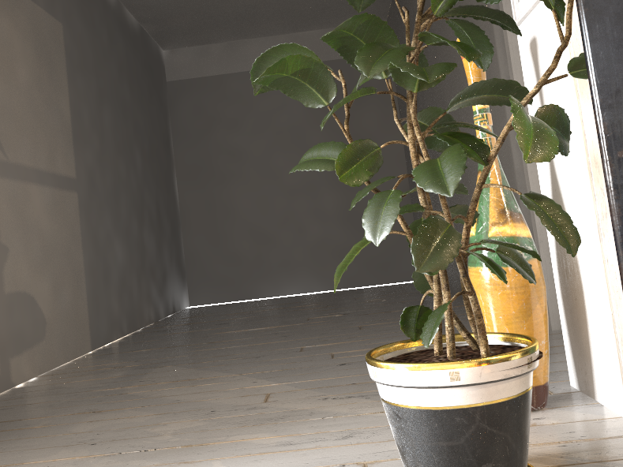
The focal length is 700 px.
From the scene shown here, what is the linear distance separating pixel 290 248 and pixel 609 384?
6.09m

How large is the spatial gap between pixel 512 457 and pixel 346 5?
6.51 m

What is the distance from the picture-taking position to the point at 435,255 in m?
1.36

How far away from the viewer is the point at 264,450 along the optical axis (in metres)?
1.96

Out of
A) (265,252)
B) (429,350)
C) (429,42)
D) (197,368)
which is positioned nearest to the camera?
(429,42)

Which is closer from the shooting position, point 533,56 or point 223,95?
point 533,56

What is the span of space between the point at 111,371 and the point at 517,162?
2.35 m

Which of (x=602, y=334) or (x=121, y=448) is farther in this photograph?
(x=121, y=448)

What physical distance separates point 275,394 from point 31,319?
182 cm

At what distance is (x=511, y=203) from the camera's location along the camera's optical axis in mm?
2054

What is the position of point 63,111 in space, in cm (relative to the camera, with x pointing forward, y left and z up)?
(462, 167, 82)

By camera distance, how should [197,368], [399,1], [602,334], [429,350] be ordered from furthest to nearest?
1. [399,1]
2. [197,368]
3. [602,334]
4. [429,350]

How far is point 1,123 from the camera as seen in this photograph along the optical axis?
368cm

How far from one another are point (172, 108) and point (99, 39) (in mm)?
2427

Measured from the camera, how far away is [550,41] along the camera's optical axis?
201cm

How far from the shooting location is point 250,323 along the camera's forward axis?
534cm

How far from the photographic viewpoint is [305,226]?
7.95m

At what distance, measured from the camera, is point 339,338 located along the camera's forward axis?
13.0 ft

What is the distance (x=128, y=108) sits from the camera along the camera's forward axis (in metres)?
6.24

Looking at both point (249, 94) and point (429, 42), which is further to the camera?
point (249, 94)

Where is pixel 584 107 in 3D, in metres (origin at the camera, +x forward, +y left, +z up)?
(1.89, -0.74, 0.34)

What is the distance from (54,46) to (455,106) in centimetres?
378

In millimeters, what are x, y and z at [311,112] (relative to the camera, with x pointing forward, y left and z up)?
(7965, 0, 1395)
